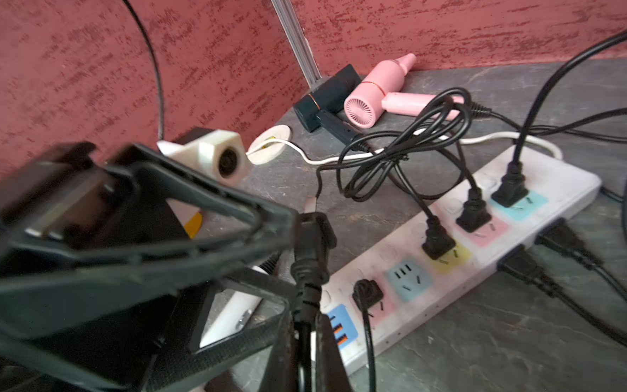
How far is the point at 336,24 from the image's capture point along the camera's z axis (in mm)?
594

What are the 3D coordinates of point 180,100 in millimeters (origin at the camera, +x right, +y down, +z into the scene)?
(-314, -209, 552)

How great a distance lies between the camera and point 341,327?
235mm

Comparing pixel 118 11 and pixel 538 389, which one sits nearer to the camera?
pixel 538 389

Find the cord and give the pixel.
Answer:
(305, 293)

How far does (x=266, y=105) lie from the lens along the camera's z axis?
70.0cm

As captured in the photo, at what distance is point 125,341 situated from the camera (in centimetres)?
9.3

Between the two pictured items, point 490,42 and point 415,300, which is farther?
point 490,42

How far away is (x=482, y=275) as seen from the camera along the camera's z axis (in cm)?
22.2

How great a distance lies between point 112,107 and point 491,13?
71.2 centimetres

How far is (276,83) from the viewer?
703mm

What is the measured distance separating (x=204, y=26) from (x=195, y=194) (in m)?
0.62

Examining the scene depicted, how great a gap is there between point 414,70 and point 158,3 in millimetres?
563

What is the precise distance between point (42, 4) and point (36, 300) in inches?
23.68

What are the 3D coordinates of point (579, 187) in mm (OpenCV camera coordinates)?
(239, -7, 220)

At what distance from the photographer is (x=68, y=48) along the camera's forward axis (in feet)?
1.36

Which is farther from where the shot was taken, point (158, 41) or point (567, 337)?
point (158, 41)

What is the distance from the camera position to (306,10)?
24.53 inches
